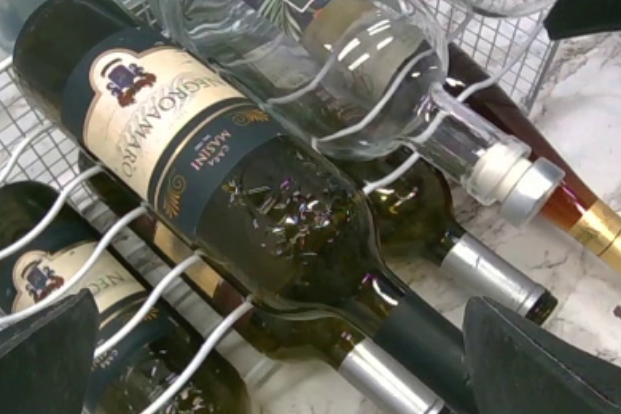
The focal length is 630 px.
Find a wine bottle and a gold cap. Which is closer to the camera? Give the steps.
Wine bottle: pixel (276, 217), depth ≈ 26.8 cm
Gold cap: pixel (601, 231), depth ≈ 39.6 cm
Depths: 26.8 < 39.6
Closer: wine bottle
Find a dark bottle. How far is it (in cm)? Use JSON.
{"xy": [325, 339], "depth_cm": 35.7}
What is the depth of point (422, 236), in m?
0.385
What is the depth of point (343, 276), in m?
0.270
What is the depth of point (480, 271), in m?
0.377
